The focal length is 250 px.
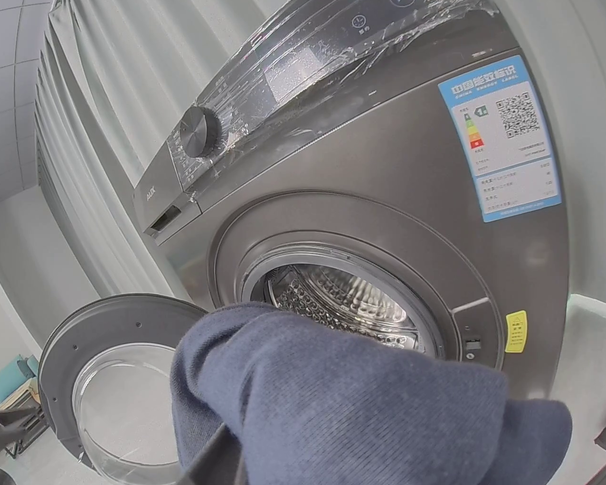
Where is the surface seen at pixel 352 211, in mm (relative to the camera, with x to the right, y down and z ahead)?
(47, -30, 237)

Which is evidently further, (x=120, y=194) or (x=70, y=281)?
(x=70, y=281)

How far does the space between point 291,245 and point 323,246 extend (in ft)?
0.129

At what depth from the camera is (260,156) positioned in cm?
24.4

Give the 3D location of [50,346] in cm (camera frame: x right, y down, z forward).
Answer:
(-43.7, 17.3, 27.1)

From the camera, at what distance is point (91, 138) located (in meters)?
1.087

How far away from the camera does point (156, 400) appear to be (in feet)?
1.159

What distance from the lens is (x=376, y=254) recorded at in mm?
249

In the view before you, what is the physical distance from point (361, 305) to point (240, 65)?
1.956 feet

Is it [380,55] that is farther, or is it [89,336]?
[89,336]

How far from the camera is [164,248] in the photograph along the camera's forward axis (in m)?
0.440

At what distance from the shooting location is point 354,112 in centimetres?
18.7

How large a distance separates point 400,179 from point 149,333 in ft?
1.403

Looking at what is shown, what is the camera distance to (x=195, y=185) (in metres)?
0.303

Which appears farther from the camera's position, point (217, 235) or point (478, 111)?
point (217, 235)

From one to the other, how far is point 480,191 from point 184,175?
0.325m

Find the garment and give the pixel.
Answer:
[347,406]

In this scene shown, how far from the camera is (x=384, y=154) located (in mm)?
193
